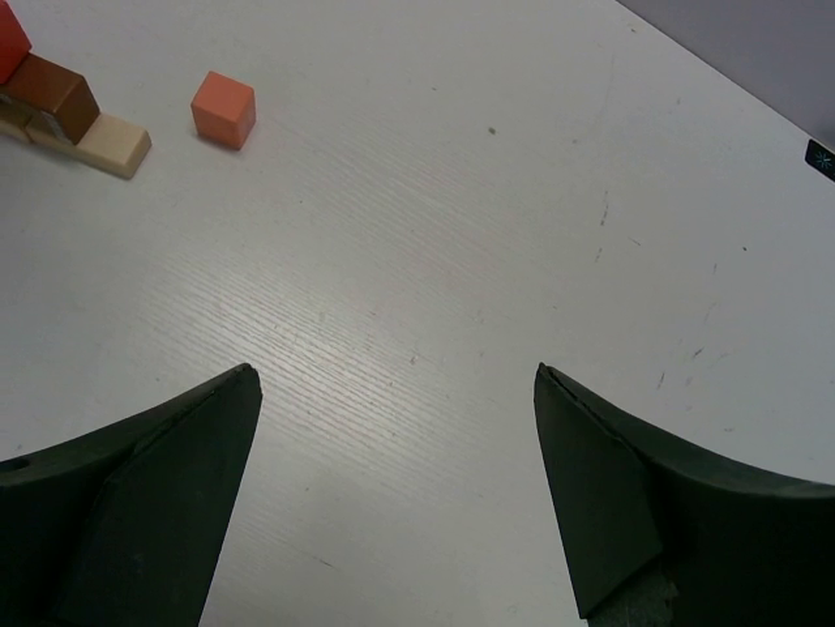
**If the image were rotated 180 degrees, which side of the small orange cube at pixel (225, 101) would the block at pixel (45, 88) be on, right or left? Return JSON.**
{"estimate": "right"}

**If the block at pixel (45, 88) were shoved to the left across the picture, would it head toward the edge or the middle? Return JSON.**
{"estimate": "the edge"}

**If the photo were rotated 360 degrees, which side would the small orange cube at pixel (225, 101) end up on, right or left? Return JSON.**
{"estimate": "left"}

